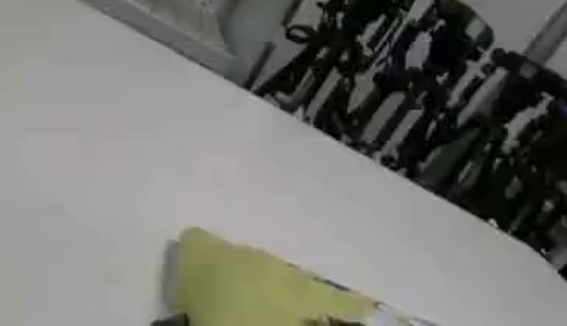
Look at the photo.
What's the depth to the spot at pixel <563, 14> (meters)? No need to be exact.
approximately 1.90 meters

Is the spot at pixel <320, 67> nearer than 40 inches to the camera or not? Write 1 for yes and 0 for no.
0

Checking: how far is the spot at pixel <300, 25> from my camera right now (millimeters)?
approximately 1415 millimeters

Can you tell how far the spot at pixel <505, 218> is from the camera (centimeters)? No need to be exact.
approximately 158 centimeters

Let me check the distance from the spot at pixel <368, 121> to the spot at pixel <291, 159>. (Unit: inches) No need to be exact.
approximately 34 inches

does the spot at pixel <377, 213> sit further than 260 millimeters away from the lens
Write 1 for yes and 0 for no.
1

